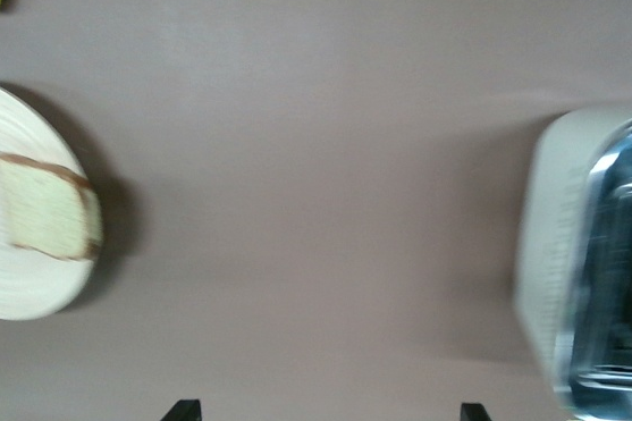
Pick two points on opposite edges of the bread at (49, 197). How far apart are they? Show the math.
Actual size ≈ 11.1 cm
Edges: (49, 163), (49, 255)
Size in the image = 255 - 163 = 92 px
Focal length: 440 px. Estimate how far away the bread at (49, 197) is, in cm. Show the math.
Depth = focal length × actual size / size in the image = 440 × 11.1 / 92 = 53.1 cm
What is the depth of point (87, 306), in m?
0.60
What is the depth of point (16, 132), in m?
0.50
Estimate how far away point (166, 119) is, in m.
0.50
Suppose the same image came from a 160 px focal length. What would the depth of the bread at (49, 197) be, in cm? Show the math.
Depth = focal length × actual size / size in the image = 160 × 11.1 / 92 = 19.3 cm
